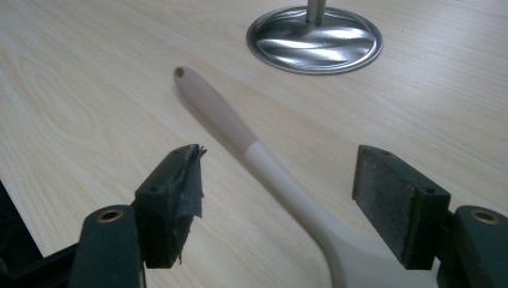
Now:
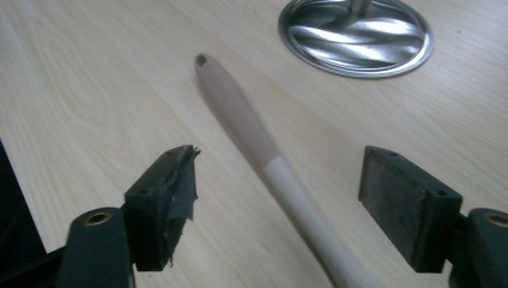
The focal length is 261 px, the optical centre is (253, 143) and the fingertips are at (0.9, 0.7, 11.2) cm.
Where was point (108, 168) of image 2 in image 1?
[99, 174]
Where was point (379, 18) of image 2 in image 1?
[333, 27]
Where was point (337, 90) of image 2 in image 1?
[304, 86]
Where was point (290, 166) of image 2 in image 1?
[270, 151]
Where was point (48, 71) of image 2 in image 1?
[34, 97]
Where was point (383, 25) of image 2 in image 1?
[339, 33]
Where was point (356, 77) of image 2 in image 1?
[319, 74]
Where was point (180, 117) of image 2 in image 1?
[164, 123]
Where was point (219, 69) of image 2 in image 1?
[197, 77]
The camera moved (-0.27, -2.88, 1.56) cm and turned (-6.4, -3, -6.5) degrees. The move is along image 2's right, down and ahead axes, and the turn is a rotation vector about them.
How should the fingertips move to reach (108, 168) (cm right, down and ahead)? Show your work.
In image 1: (99, 174)
Lens distortion: small
Without the rotation = (99, 174) rotated by (6.4, 3, 6.5) degrees = (117, 128)
Shift in y = 128 - 168 = -40 px
Pixels from centre = 128 - 143 = -15 px
Depth = (focal length * move down - pixels from centre * move ahead) / shift = (261 * (-2.88) - (-15) * 1.56) / (-40) = (-751.68 - (-23.4)) / (-40) = -728.28 / (-40) = 18.2 cm
Right of the camera = (x - centre x) * depth / focal length = (108 - 253) * 18.2 / 261 = -10.1 cm
Down from the camera = (y - centre y) * depth / focal length = (168 - 143) * 18.2 / 261 = 1.7 cm
Offset = (right, down, depth) - fingertips = (-10.1, 1.7, 18.2) - (0.9, 0.7, 11.2) = (-11.0, 1.0, 7.0) cm
Between the fingers? no
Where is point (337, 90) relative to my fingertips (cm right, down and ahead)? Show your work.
In image 1: (304, 86)
Lens distortion: small
Without the rotation = (304, 86) rotated by (6.4, 3, 6.5) degrees = (328, 61)
Shift in y = 61 - 90 = -29 px
Pixels from centre = 61 - 143 = -82 px
Depth = (focal length * move down - pixels from centre * move ahead) / shift = (261 * (-2.88) - (-82) * 1.56) / (-29) = (-751.68 - (-127.92)) / (-29) = -623.76 / (-29) = 21.5 cm
Right of the camera = (x - centre x) * depth / focal length = (337 - 253) * 21.5 / 261 = 6.9 cm
Down from the camera = (y - centre y) * depth / focal length = (90 - 143) * 21.5 / 261 = -4.4 cm
Offset = (right, down, depth) - fingertips = (6.9, -4.4, 21.5) - (0.9, 0.7, 11.2) = (6.0, -5.1, 10.3) cm
Between the fingers? no
